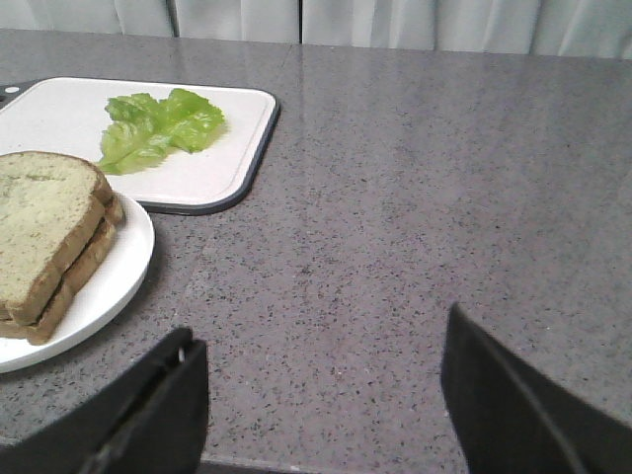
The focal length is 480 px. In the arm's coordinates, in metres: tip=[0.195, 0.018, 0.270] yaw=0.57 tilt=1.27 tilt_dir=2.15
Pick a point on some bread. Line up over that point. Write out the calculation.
Bread: pixel (43, 228)
Going straight down, the gripper lands: below the image
Gap right in the image: about -0.181 m
Gap up in the image: about 0.178 m
Image right, in the arm's axes = (cos(yaw), sin(yaw)) = (cos(0.57), sin(0.57)) = (0.842, 0.540)
Image up, in the arm's axes = (-sin(yaw), cos(yaw)) = (-0.540, 0.842)
Move = gap right * image right + gap up * image up = -0.181 * (0.842, 0.540) + 0.178 * (-0.540, 0.842) = (-0.249, 0.052) m
New position = tip + move = (0.195, 0.018) + (-0.249, 0.052) = (-0.054, 0.070) m
Distance to move = sqrt((-0.249)^2 + 0.052^2) = 0.254 m
Lined up already (within 0.02 m)? 0.254 >= 0.02, so no
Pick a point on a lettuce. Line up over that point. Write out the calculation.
Lettuce: pixel (158, 128)
Going straight down, the gripper lands: below the image
Gap right in the image: about -0.167 m
Gap up in the image: about 0.386 m
Image right, in the arm's axes = (cos(yaw), sin(yaw)) = (cos(0.57), sin(0.57)) = (0.842, 0.540)
Image up, in the arm's axes = (-sin(yaw), cos(yaw)) = (-0.540, 0.842)
Move = gap right * image right + gap up * image up = -0.167 * (0.842, 0.540) + 0.386 * (-0.540, 0.842) = (-0.349, 0.235) m
New position = tip + move = (0.195, 0.018) + (-0.349, 0.235) = (-0.154, 0.253) m
Distance to move = sqrt((-0.349)^2 + 0.235^2) = 0.421 m
Lined up already (within 0.02 m)? 0.421 >= 0.02, so no
